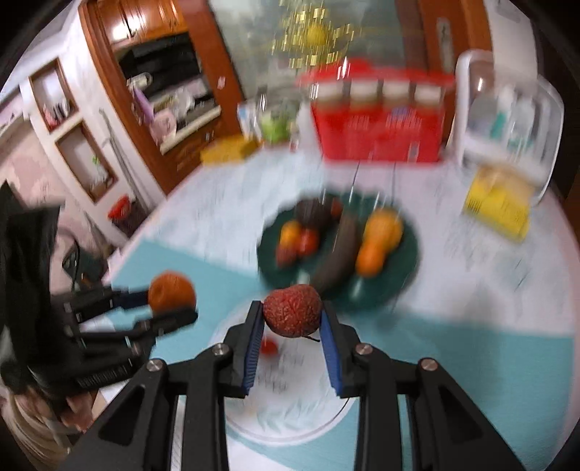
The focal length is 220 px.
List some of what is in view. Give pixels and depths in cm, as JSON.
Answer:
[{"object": "white round mat", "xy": [290, 409], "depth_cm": 20.3}, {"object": "small red tomato", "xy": [269, 346], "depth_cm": 24.1}, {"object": "bumpy red lychee", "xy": [293, 314], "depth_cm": 10.5}, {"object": "orange", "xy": [171, 292], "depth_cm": 15.4}]

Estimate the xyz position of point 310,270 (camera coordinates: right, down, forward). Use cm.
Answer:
(2.8, 3.0, 31.4)

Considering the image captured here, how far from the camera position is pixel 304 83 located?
354 millimetres

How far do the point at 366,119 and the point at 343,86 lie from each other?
0.081 meters

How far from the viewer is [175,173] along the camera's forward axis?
127.4cm

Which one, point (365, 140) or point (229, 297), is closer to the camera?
point (229, 297)

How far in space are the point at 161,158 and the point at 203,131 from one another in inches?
18.96

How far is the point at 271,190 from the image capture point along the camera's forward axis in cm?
48.0

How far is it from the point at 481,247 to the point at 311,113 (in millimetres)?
416

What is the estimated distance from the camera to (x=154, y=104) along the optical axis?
1.337 m

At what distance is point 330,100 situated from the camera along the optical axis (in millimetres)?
355

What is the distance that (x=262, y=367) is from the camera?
243mm

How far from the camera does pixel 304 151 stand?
22.51 inches

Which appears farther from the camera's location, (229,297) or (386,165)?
(386,165)

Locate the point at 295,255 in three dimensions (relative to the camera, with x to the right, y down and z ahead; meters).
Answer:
(0.006, 0.009, 0.318)

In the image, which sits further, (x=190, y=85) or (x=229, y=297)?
(x=190, y=85)

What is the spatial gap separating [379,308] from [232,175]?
1.674 feet

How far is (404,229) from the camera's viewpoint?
0.297m
